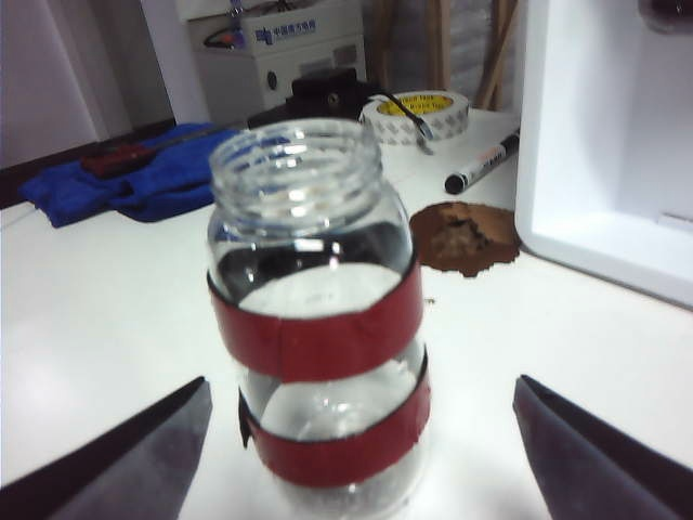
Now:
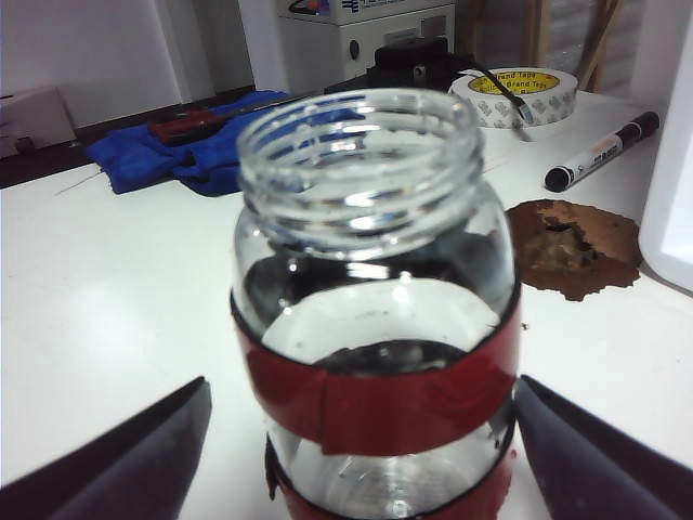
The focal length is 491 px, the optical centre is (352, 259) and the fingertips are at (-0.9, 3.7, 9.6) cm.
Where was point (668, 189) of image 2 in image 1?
[527, 180]
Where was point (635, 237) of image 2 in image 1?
[516, 225]
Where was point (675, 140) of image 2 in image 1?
[525, 140]
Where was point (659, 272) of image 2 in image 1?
[533, 248]
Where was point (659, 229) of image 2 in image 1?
[528, 213]
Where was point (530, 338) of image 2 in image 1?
[436, 309]
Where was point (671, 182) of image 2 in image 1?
[528, 174]
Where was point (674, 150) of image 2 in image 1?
[529, 147]
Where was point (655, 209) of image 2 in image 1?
[522, 198]
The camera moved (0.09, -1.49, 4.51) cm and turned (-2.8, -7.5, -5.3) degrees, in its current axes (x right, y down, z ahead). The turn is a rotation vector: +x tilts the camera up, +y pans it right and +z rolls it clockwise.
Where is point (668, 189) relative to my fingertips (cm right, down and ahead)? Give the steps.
Match in image 1: (527, 180)
Lens distortion: small
Corrected for the turn = (527, 180) rotated by (2.8, 7.5, 5.3) degrees = (614, 171)
Parallax in x = 614 - 668 = -54 px
Pixels from centre = 614 - 352 = 262 px
Depth = (focal length * move right - pixels from centre * move ahead) / parallax = (491 * 0.09 - 262 * 4.51) / (-54) = (44.19 - 1181.62) / (-54) = -1137.43 / (-54) = 21.1 cm
Right of the camera = (x - centre x) * depth / focal length = (668 - 352) * 21.1 / 491 = 13.6 cm
Down from the camera = (y - centre y) * depth / focal length = (189 - 259) * 21.1 / 491 = -3.0 cm
Offset = (right, down, depth) - fingertips = (13.6, -3.0, 21.1) - (-0.9, 3.7, 9.6) = (14.5, -6.7, 11.5) cm
Would closing now pinch that exact spot? no
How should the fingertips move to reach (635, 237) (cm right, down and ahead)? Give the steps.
Match in image 1: (516, 225)
Lens distortion: small
Corrected for the turn = (516, 225) rotated by (2.8, 7.5, 5.3) degrees = (596, 218)
Parallax in x = 596 - 635 = -39 px
Pixels from centre = 596 - 352 = 244 px
Depth = (focal length * move right - pixels from centre * move ahead) / parallax = (491 * 0.09 - 244 * 4.51) / (-39) = (44.19 - 1100.44) / (-39) = -1056.25 / (-39) = 27.1 cm
Right of the camera: about 15.4 cm
Down from the camera: about -1.2 cm
Offset = (right, down, depth) - fingertips = (15.4, -1.2, 27.1) - (-0.9, 3.7, 9.6) = (16.3, -4.9, 17.5) cm
Would closing now pinch that exact spot? no
